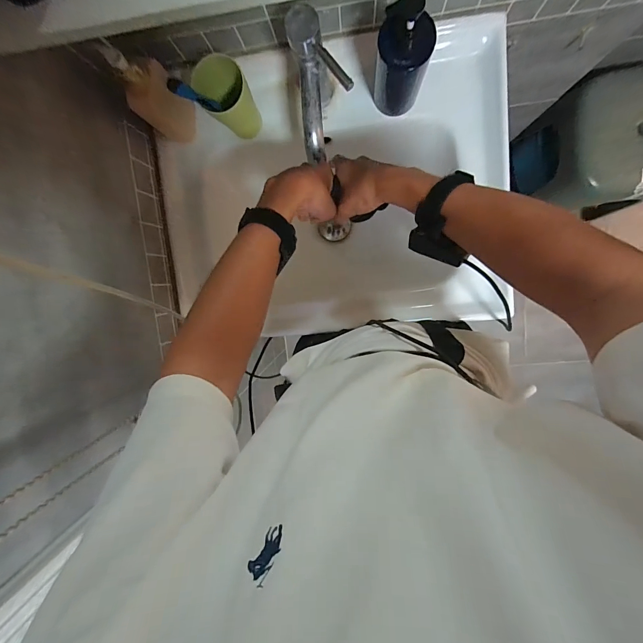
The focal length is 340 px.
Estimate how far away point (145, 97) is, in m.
0.47
